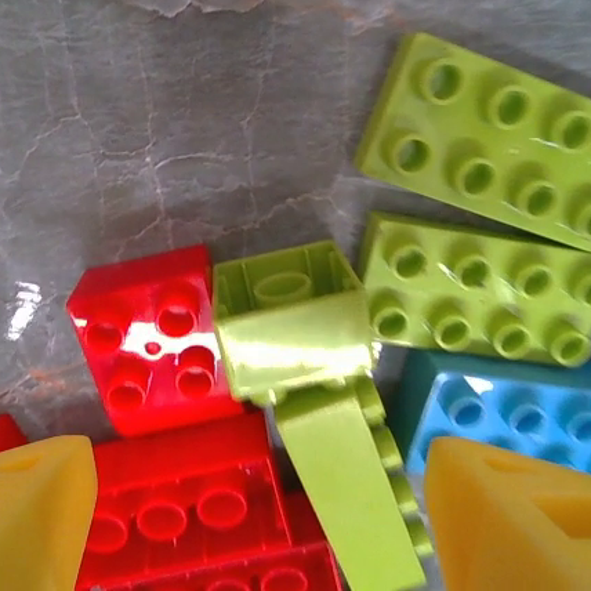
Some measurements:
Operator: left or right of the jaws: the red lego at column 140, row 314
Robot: The red lego at column 140, row 314? left.
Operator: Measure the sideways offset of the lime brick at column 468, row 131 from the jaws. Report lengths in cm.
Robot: For the lime brick at column 468, row 131: 4.6 centimeters to the right.
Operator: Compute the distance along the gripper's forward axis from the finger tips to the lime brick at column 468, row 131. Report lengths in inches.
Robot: 2.0 inches forward.
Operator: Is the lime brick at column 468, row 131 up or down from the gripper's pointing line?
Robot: For pointing at the lime brick at column 468, row 131, the required vertical shift in the tool frame is up.
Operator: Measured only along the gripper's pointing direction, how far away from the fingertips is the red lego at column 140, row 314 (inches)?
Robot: I'd say 1.3 inches.
